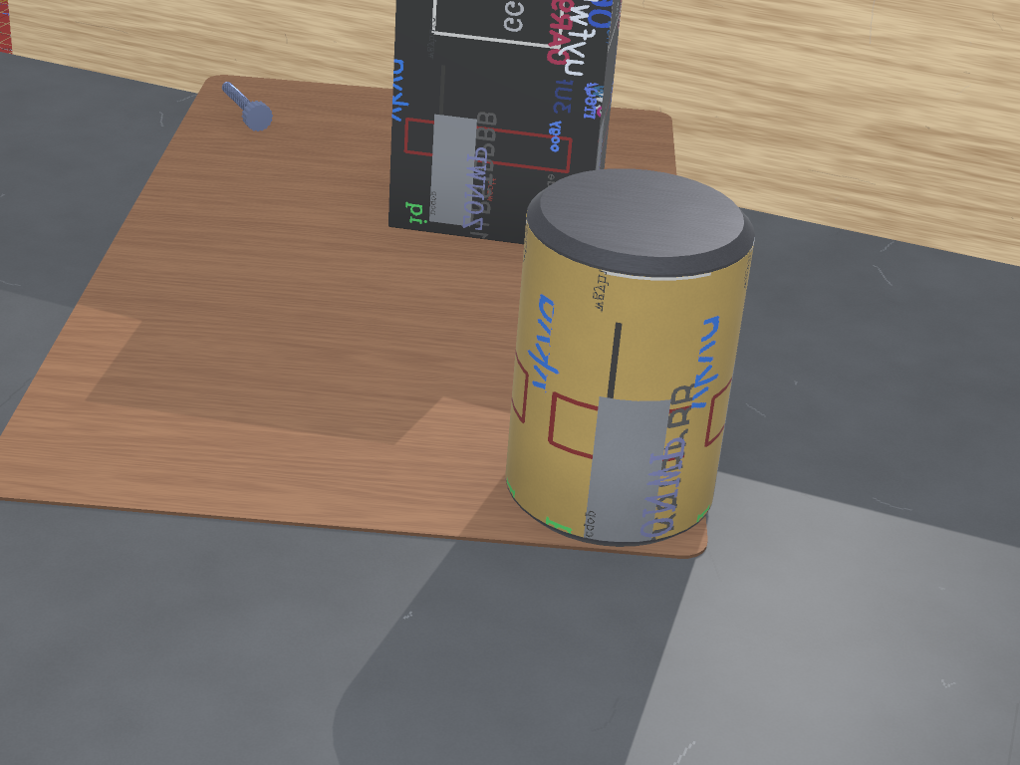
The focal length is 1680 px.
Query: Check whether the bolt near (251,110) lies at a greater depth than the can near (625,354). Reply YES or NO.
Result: YES.
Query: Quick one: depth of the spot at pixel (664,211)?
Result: Roughly 543 millimeters.
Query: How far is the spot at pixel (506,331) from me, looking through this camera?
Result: Roughly 694 millimeters.
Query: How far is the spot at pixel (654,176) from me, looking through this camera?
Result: Roughly 567 millimeters.
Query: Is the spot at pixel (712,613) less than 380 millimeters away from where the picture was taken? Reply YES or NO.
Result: NO.
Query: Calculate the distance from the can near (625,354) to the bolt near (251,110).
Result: Roughly 381 millimeters.
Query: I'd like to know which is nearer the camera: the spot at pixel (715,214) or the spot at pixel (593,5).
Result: The spot at pixel (715,214).
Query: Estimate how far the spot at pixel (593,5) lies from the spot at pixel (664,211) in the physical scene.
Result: Roughly 190 millimeters.
